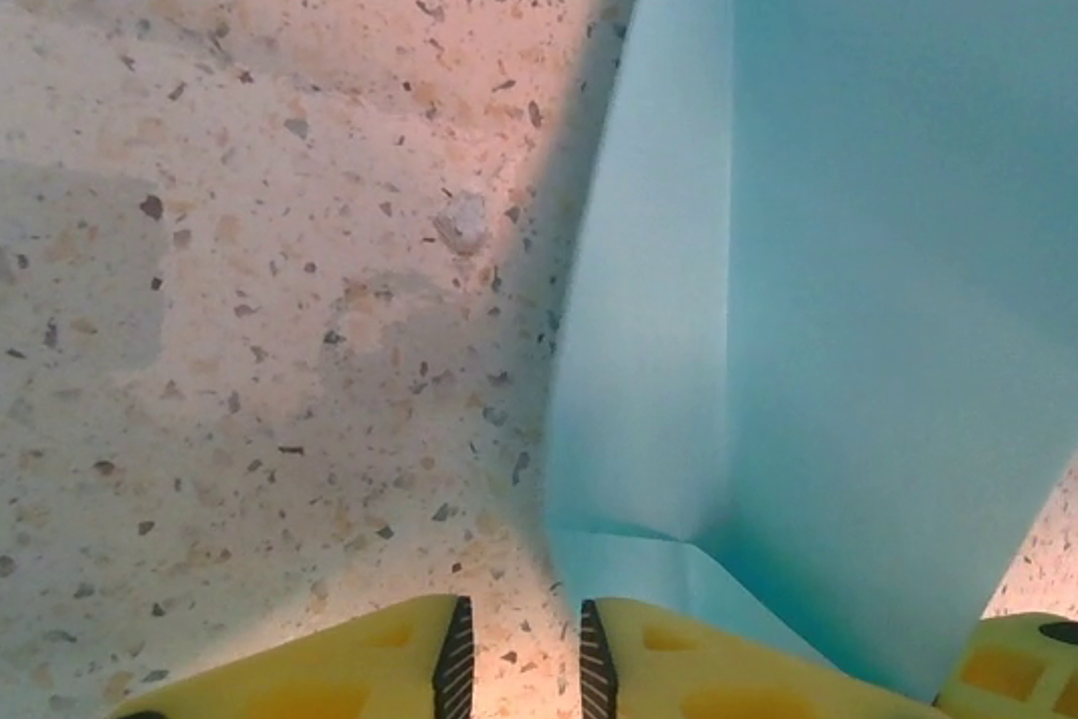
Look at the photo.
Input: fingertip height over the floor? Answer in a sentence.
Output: To bring its tips level with the floor, the hand must descend 0.023 meters.
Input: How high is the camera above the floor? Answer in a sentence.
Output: The camera is 0.099 meters above the floor.
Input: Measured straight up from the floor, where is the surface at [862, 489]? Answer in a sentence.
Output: The surface at [862, 489] is 0.021 meters above the floor.
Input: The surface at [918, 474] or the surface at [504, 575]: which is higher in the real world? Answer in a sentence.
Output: Of the surface at [918, 474] and the surface at [504, 575], the surface at [918, 474] is higher.
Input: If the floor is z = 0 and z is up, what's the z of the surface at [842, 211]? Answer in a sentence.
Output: The surface at [842, 211] is 0.016 meters above the floor.
